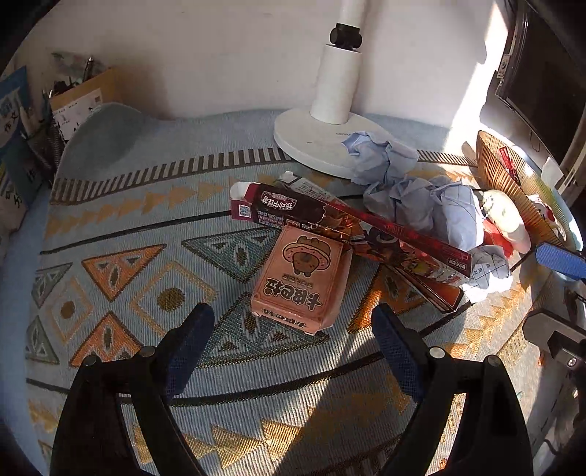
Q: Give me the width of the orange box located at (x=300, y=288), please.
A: 4.8 centimetres
